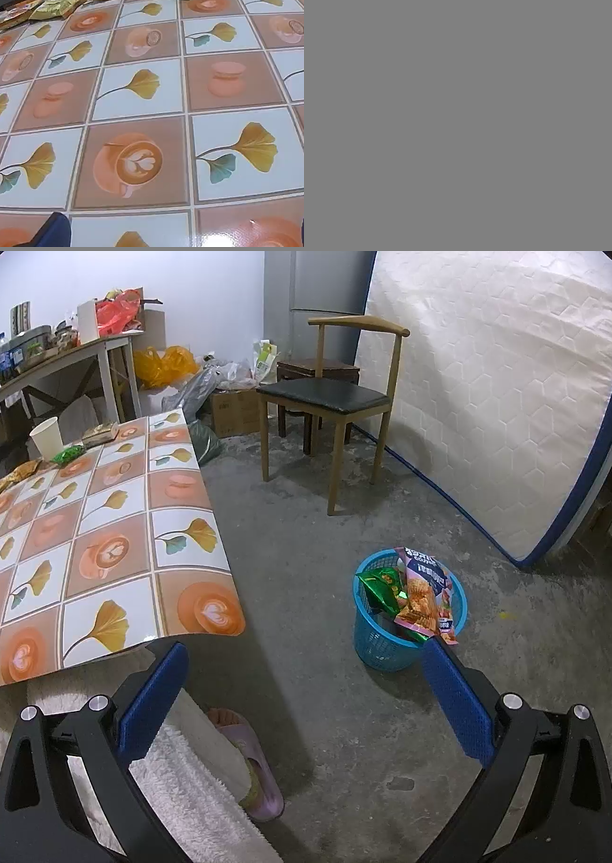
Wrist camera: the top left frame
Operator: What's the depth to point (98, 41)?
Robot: I'd estimate 41.3 cm.
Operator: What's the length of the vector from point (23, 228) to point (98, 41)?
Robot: roughly 28.3 cm
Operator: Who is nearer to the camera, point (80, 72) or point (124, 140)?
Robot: The nearer one is point (124, 140).
